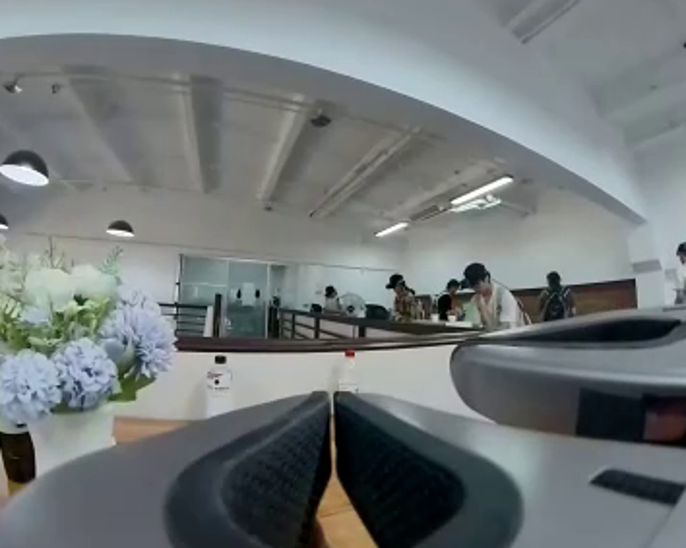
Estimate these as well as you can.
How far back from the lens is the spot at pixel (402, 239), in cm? 592
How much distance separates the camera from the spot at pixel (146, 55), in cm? 88
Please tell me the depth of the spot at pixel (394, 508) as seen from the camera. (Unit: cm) 8
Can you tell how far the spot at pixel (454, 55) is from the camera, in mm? 1509
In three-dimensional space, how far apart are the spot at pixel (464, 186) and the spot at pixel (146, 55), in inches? 174
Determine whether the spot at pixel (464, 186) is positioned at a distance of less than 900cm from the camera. yes
